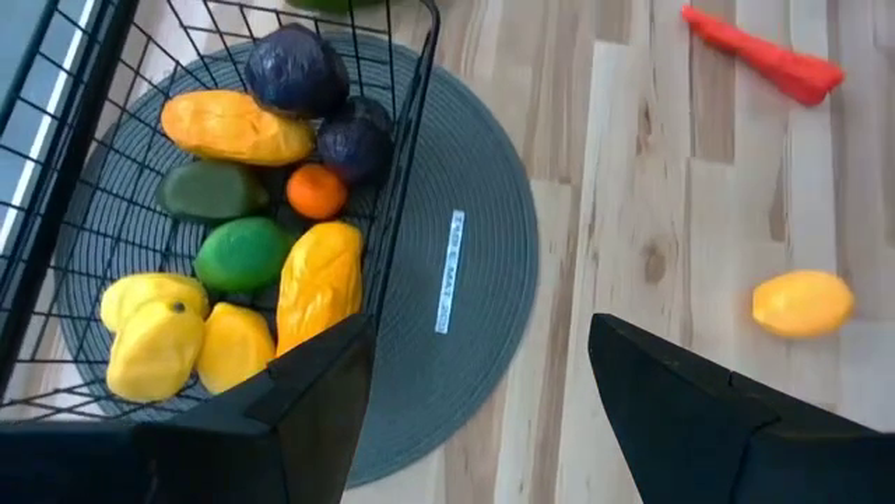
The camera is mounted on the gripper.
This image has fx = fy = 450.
Within the frame, could more equal-width items be lined up side by side to the right of the darker green fruit @ (x=241, y=258) than to its left? yes
If the camera were level and pointing due south, would the darker green fruit @ (x=241, y=258) be toward the west or east? east
